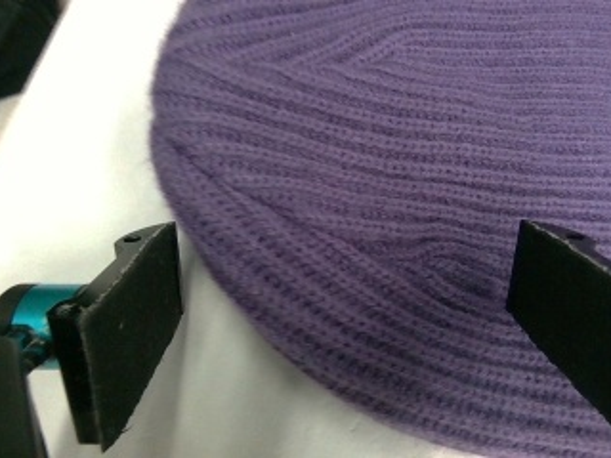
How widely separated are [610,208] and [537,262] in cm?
6.7

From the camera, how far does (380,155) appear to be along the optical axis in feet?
0.463

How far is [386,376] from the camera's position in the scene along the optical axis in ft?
0.340

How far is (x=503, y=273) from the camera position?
117 millimetres

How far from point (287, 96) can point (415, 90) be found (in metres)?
0.046

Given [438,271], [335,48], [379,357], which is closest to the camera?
[379,357]

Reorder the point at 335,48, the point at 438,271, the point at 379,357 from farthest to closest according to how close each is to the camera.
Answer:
1. the point at 335,48
2. the point at 438,271
3. the point at 379,357

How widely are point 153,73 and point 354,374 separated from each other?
4.73 inches

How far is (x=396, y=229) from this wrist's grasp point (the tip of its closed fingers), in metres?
0.031

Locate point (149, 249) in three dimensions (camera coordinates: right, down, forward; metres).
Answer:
(-0.032, 0.004, 0.084)

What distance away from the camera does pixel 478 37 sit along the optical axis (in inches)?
6.19

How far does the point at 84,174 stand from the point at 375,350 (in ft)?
0.356

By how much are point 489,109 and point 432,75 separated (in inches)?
0.95

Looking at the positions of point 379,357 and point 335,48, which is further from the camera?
point 335,48

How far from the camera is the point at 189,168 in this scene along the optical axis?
135 mm

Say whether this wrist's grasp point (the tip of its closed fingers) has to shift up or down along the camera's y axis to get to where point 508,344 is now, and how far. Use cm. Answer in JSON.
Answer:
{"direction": "down", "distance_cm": 2.4}

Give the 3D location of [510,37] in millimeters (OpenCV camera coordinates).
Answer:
(78, -73, 157)

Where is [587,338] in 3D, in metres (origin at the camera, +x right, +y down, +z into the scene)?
(0.054, 0.021, 0.079)

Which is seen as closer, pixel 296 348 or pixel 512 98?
pixel 296 348

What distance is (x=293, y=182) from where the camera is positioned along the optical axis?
0.121m

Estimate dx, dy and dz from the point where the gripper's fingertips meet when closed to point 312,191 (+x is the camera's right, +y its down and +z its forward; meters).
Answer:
(-0.006, -0.017, 0.008)

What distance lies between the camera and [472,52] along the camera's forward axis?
157mm

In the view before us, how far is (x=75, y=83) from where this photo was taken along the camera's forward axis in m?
0.143

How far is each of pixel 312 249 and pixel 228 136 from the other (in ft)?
0.180

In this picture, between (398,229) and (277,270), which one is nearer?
(277,270)

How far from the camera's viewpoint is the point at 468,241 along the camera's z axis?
0.394ft

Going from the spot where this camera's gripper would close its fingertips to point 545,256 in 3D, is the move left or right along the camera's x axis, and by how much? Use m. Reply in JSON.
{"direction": "right", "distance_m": 0.044}
